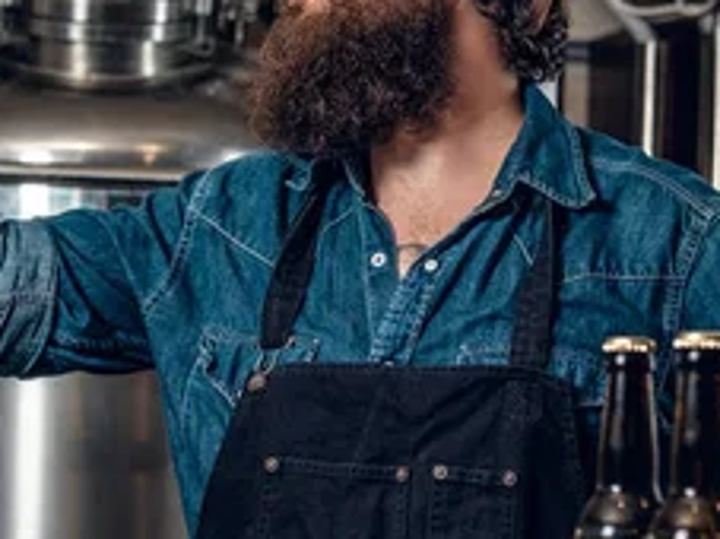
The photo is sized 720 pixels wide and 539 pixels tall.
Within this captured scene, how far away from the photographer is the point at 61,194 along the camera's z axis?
432cm

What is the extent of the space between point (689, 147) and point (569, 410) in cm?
393

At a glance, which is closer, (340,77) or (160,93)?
(340,77)

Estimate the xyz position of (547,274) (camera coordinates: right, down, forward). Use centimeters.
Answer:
(17, 0, 233)

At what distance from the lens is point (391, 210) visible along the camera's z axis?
97.7 inches

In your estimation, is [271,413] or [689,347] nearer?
[689,347]

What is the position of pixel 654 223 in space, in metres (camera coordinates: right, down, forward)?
(0.28, -0.04, 2.41)

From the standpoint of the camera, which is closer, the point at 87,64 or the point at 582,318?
the point at 582,318

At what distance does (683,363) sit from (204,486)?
0.91 metres

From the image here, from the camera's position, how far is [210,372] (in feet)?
7.87

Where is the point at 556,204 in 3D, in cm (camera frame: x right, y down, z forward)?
(18, -6, 241)

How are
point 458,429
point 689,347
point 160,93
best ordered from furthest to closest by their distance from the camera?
point 160,93 → point 458,429 → point 689,347

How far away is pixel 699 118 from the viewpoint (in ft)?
18.9

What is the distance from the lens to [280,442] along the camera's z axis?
2252mm

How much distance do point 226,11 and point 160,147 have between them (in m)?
0.56

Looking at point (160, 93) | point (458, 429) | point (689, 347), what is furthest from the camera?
point (160, 93)

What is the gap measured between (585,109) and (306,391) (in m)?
4.24

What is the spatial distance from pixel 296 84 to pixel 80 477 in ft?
6.47

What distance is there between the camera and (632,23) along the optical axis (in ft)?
18.8

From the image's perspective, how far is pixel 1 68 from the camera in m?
4.57

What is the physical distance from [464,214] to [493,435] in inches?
11.6

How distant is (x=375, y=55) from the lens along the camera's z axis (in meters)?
2.47

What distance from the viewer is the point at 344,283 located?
2404 mm
